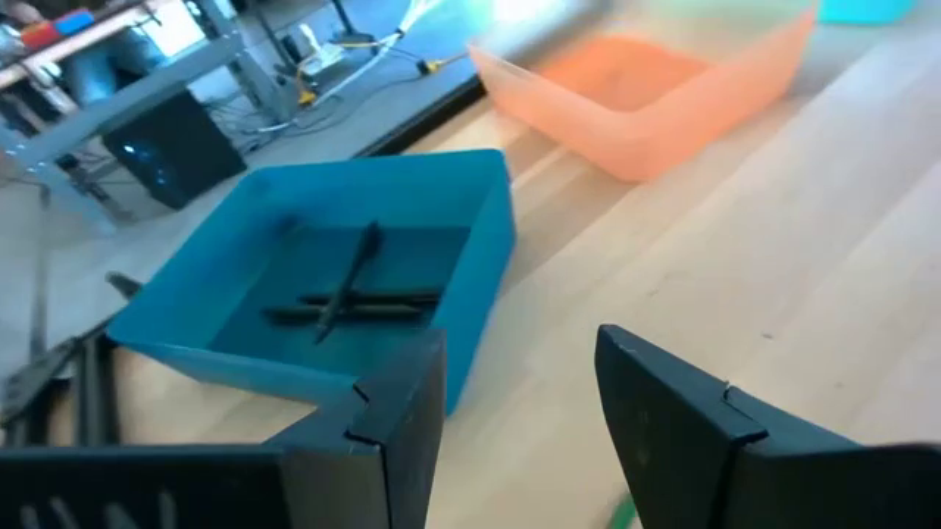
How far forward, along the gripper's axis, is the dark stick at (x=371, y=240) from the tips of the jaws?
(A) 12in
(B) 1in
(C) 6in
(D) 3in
(A)

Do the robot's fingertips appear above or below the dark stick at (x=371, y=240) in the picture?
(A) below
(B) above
(A)

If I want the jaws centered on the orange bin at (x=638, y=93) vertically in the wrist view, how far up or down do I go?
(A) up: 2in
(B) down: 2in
(A)

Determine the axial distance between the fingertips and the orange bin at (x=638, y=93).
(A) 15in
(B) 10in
(A)

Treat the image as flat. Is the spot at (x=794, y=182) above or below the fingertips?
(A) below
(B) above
(B)

